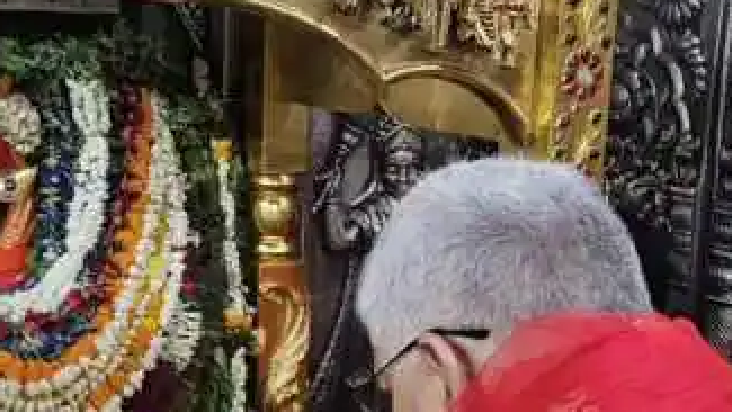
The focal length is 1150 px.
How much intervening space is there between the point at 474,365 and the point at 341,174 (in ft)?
3.26

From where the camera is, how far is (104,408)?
1745 millimetres

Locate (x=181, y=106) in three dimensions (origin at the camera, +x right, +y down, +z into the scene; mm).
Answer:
(-298, -160, 1836)

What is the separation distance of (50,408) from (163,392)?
0.66 ft

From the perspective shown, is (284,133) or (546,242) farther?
(284,133)

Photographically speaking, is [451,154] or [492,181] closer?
[492,181]

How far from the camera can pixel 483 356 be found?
1035mm

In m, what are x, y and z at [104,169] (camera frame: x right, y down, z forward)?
(-0.40, -0.06, 1.73)

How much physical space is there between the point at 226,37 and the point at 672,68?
2.32 feet

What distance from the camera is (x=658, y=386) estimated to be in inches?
38.7

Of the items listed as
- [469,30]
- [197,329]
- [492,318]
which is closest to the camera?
[492,318]

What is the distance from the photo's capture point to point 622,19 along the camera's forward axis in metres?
1.86

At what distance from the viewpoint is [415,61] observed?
4.89 feet

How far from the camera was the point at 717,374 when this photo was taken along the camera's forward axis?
102 cm

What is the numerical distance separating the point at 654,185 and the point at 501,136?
33 cm

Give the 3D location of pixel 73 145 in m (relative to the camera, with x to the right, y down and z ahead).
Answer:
(-0.45, -0.09, 1.73)

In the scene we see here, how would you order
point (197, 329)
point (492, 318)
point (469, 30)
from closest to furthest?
point (492, 318) < point (469, 30) < point (197, 329)

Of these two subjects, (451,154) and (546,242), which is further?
(451,154)

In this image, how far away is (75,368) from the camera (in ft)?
5.57

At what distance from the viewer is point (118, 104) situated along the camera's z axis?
5.84ft

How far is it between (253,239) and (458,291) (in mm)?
957

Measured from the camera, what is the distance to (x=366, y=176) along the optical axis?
2007 mm

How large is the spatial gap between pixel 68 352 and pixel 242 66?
1.85 ft
